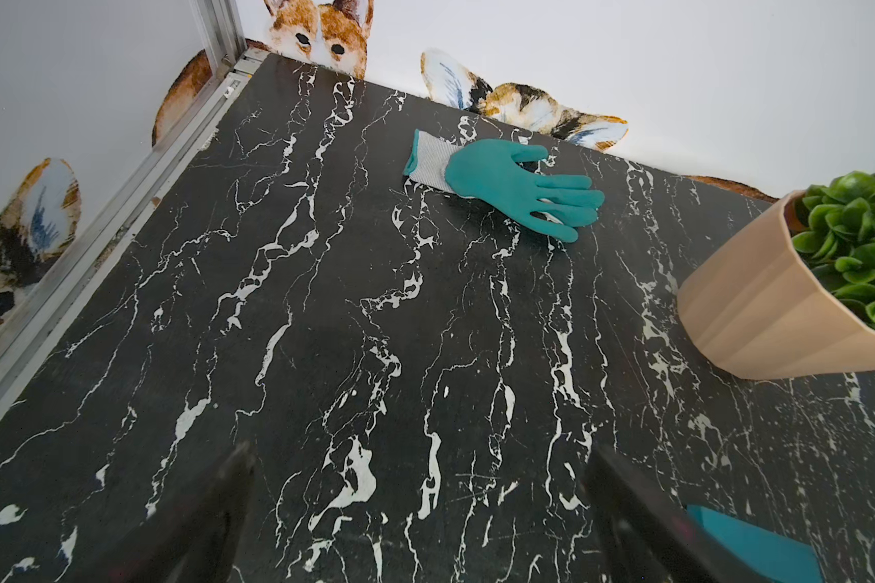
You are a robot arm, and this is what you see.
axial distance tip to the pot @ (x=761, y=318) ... 16.5 cm
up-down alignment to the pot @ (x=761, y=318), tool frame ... 6.5 cm down
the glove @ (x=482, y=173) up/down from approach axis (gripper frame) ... 1.1 cm up
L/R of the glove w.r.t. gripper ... right
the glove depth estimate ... 37.0 cm
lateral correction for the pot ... 27.0 cm right
